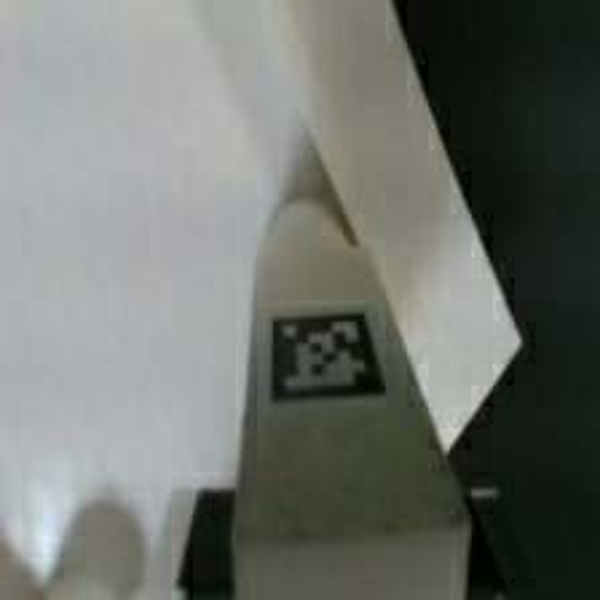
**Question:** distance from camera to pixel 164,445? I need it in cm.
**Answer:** 15.2

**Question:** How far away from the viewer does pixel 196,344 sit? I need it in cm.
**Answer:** 14.6

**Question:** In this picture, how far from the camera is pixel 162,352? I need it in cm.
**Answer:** 14.6

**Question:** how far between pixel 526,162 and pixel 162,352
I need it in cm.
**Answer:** 13.2

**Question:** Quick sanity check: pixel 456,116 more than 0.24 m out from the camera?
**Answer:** No

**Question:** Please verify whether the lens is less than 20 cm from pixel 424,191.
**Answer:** Yes

